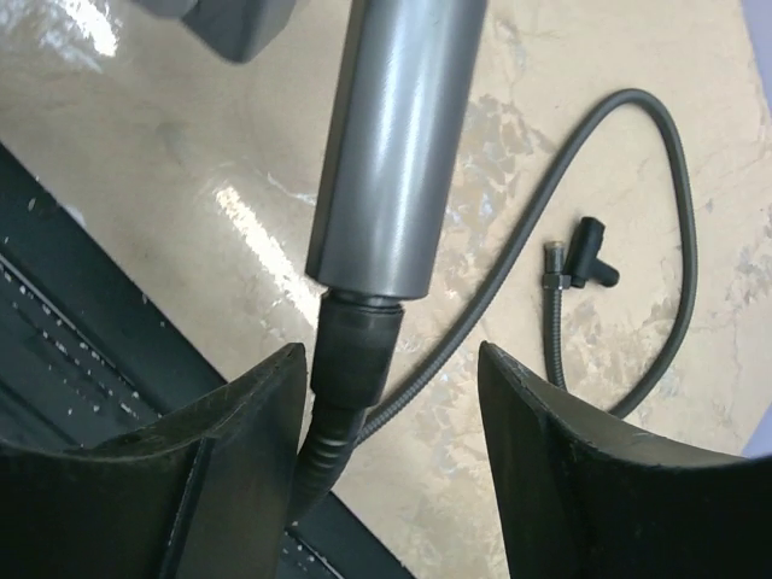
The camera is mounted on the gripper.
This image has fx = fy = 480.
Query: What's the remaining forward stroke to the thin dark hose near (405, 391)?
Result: 9.5 cm
